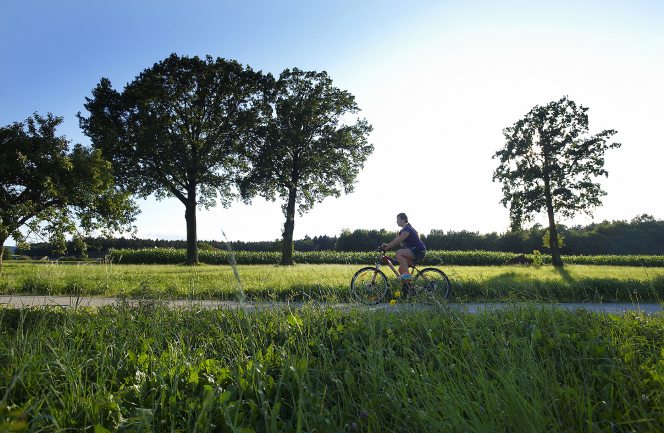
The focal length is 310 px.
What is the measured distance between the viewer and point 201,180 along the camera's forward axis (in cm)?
2147

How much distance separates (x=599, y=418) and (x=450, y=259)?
28.3 m

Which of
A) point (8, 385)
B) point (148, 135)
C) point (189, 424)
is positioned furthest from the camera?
point (148, 135)

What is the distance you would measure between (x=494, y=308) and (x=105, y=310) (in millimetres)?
5584

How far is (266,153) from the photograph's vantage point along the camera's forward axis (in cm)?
2084

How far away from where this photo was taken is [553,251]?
2305 centimetres

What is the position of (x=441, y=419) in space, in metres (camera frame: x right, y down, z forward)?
(0.61, 1.13, 1.72)

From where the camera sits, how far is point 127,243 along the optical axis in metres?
36.4

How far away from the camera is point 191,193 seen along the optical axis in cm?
2358

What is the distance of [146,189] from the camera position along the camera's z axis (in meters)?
22.0

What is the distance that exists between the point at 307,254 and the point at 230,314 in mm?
24020

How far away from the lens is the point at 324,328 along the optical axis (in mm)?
3309

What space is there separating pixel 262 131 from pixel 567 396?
21840 millimetres

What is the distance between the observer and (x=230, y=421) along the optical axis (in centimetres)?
158

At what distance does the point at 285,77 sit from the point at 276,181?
746cm

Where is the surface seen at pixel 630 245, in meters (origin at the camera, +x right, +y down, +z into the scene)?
(43.26, 4.15, 44.81)

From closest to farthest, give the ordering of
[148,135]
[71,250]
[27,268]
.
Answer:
[27,268] → [148,135] → [71,250]

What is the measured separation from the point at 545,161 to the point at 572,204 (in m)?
3.71

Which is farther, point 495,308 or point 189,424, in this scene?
point 495,308

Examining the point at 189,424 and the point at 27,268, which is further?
the point at 27,268

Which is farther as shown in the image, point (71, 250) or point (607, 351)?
point (71, 250)

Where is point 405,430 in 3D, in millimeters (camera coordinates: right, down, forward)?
(434, 1263, 1828)

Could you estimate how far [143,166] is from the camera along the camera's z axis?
72.1 feet
